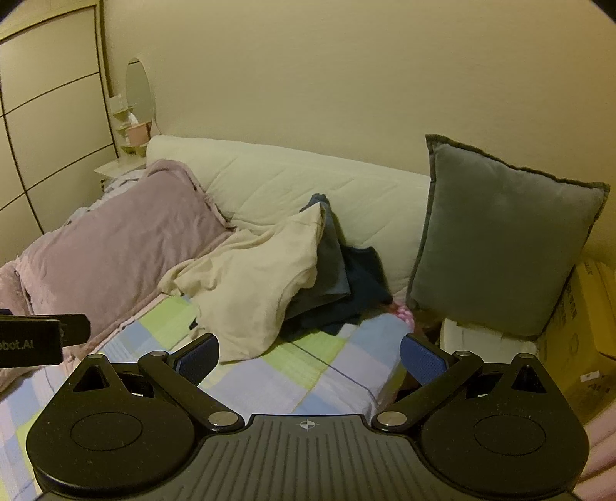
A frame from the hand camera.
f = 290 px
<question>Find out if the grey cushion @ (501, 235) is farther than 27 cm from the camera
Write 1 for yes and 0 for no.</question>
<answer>1</answer>
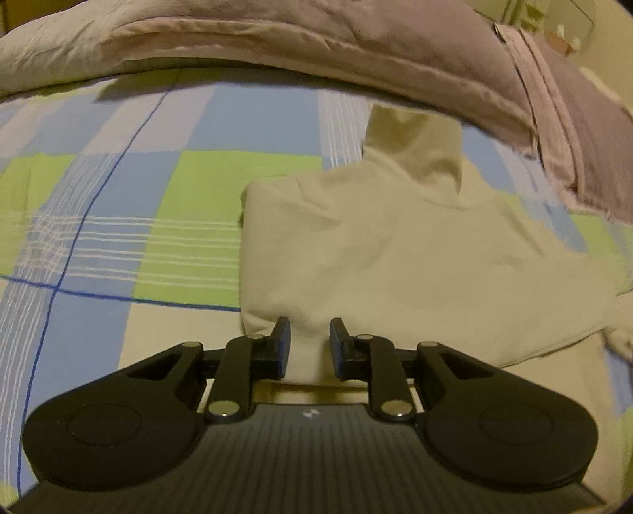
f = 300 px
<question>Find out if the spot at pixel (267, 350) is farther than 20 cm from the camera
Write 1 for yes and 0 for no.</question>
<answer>0</answer>
